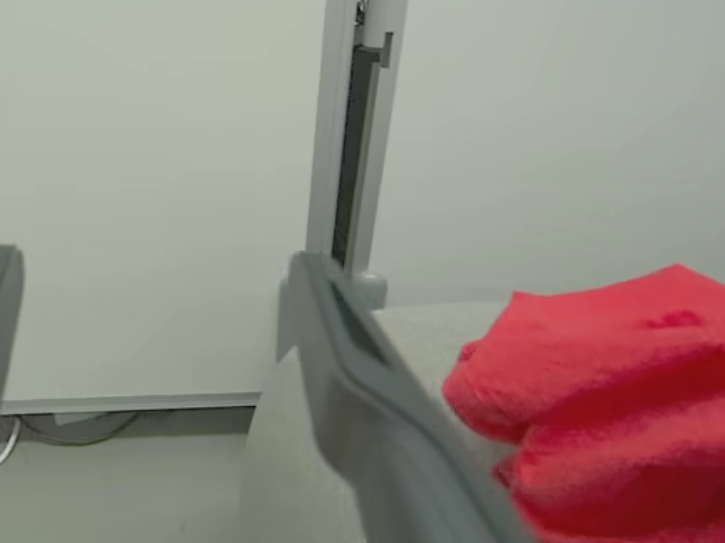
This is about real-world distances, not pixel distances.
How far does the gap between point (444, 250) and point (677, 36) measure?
1.002ft

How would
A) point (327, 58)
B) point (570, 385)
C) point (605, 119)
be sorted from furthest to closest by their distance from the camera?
point (605, 119) > point (327, 58) > point (570, 385)

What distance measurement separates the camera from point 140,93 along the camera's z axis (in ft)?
2.049

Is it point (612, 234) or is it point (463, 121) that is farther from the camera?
point (612, 234)

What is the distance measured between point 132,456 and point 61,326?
197mm

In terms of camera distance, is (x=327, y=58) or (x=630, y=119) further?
(x=630, y=119)

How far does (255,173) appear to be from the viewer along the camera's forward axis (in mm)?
700

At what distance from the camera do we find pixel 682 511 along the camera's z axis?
26.3cm

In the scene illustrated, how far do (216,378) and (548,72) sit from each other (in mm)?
484

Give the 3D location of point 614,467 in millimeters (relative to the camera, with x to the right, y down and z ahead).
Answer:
(80, 65, 259)

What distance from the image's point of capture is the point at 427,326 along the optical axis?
48.7 cm

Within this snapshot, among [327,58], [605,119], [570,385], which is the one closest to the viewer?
[570,385]

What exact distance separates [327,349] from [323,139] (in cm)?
63.4

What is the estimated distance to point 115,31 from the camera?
0.591 meters

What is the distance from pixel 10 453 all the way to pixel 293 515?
54.5 cm

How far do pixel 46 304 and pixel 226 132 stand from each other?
0.904 feet

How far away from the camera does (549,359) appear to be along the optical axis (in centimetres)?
28.5

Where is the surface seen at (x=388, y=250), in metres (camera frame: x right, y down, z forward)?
(0.025, -0.024, 0.790)

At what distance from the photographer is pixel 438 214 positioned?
786 millimetres

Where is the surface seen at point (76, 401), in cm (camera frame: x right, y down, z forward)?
(-33.3, 15.8, 75.9)

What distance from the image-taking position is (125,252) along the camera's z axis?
69.4 centimetres

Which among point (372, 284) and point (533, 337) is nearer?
point (533, 337)

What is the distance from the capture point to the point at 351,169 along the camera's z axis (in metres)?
0.745
